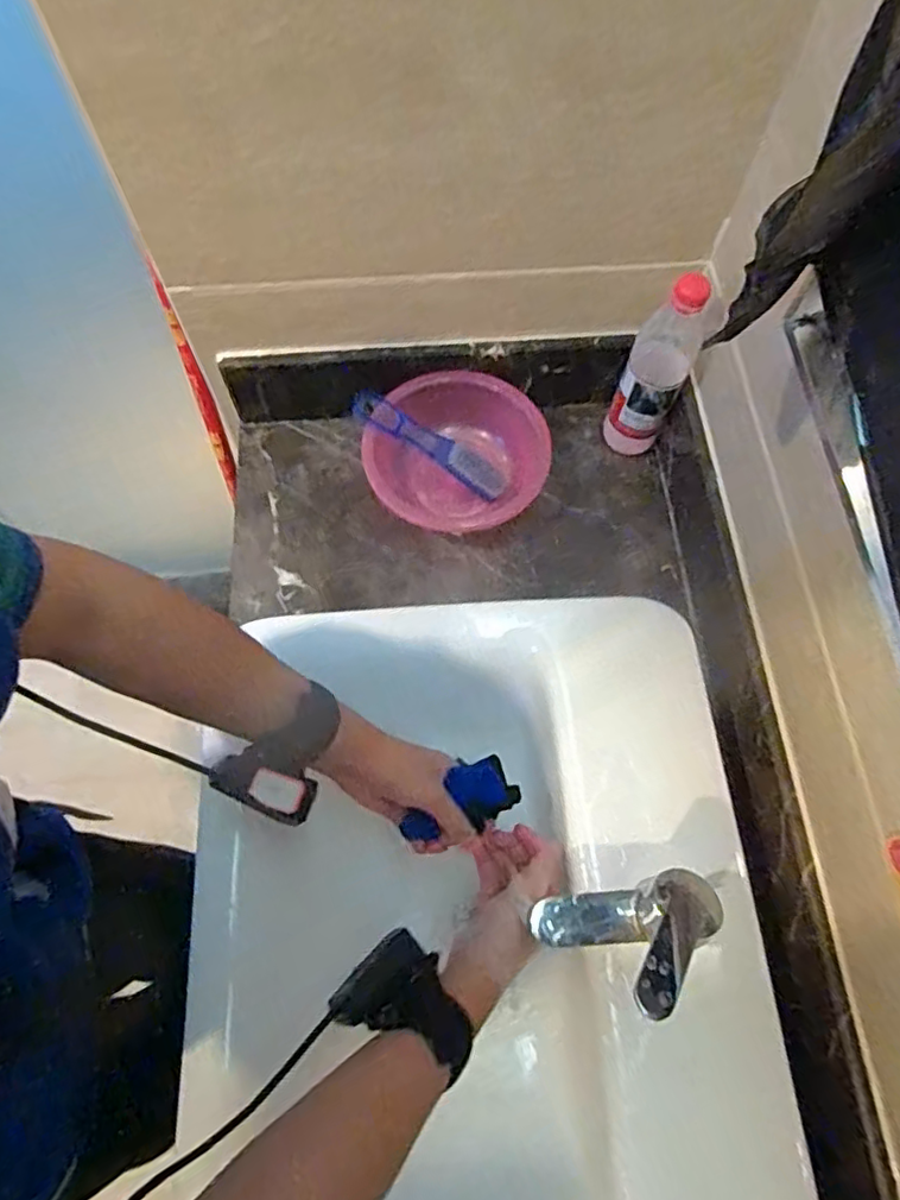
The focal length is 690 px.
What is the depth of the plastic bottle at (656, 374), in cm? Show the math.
Endpoints: (696, 271), (623, 456)
True size ≈ 20.9 cm
Size in the image = √((696 − 623)² + (456 − 271)²) = 199 px
Depth = focal length × true size / size in the image = 690 × 20.9 / 199 = 72.5 cm
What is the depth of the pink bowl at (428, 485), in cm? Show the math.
Endpoints: (360, 452), (552, 452)
True size ≈ 21.4 cm
Size in the image = 552 − 360 = 192 px
Depth = focal length × true size / size in the image = 690 × 21.4 / 192 = 76.9 cm
